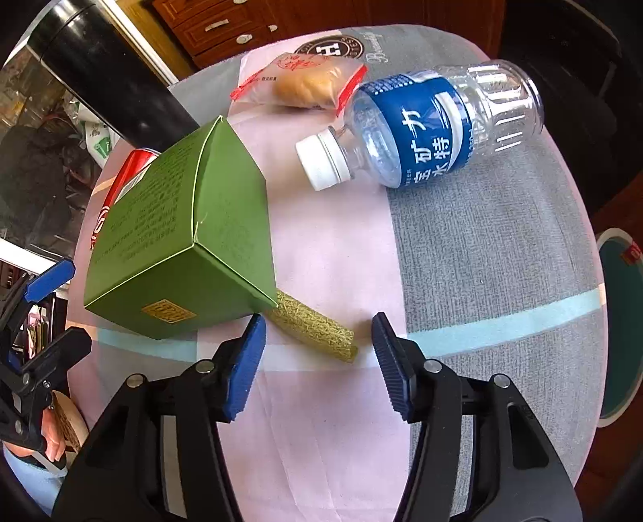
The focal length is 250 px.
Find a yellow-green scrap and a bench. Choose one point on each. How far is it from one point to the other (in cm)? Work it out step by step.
Yellow-green scrap: pixel (318, 331), depth ≈ 11.1 cm
Bench: pixel (482, 249), depth ≈ 12.2 cm
Offset in the image plane ≈ 10.4 cm
Depth offset = 12.2 - 11.1 = 1.1 cm
Straight-line distance = √(offset in the image plane² + depth offset²) = √(10.4² + 1.1²) = 10.5 cm
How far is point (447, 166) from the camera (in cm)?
10.9
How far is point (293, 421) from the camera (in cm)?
11.9
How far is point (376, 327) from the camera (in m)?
0.114
